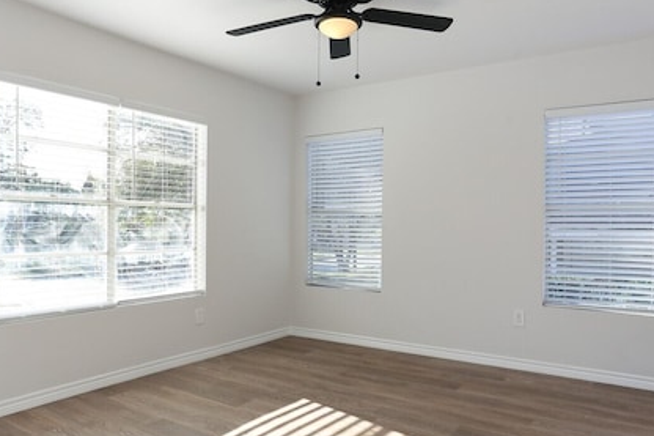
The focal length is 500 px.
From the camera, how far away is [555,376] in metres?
4.13

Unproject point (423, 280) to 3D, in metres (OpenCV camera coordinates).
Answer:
(0.94, 0.61, 4.85)

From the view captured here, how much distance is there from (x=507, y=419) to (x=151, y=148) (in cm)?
343

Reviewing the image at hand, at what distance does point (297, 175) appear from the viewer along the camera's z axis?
5761 mm

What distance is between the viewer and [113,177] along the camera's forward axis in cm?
397

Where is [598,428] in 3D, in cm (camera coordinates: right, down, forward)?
(168, 130, 308)

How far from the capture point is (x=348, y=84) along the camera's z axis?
5.22m

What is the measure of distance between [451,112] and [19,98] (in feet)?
11.5

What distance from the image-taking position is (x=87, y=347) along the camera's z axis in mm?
3757

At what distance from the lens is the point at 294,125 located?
5.77 metres

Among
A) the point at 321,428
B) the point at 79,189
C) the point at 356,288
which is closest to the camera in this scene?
the point at 321,428

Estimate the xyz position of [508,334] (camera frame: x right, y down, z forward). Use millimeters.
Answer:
(1604, 1026, 4398)

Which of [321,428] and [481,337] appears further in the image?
[481,337]

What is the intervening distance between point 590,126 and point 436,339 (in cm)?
232

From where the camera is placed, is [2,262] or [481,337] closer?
[2,262]

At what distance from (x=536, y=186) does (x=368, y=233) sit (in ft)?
5.73

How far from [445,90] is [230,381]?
10.6 ft

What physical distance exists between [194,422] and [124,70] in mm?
2718

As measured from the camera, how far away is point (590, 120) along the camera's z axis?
13.4 ft

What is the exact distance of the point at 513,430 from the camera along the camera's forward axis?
3.06 metres

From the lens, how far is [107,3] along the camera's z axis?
11.0 ft

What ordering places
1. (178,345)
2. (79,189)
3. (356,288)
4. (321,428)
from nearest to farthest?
(321,428)
(79,189)
(178,345)
(356,288)

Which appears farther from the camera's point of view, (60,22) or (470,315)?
(470,315)
